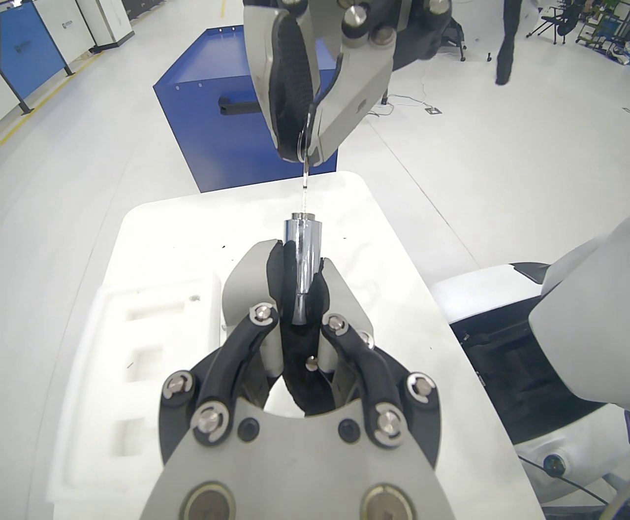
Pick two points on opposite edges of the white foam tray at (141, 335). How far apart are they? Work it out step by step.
Physical size ≈ 28.9 cm
Opposite edges: (98, 499), (169, 283)
Size in the image = √((169 − 98)² + (499 − 283)²) = 227 px
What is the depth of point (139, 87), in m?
2.705
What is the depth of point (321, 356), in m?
0.090
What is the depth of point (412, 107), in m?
2.173
